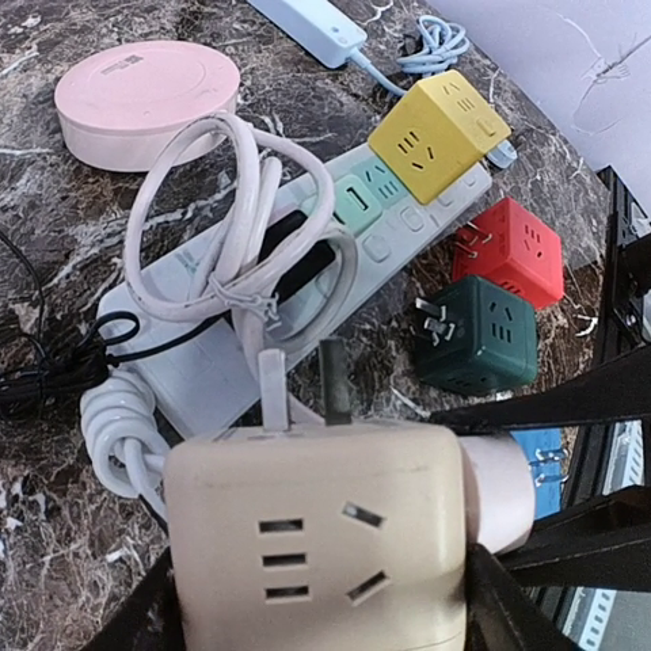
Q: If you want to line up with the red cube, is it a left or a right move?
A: right
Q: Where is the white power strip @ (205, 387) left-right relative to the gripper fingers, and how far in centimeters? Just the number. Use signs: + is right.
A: -5.4
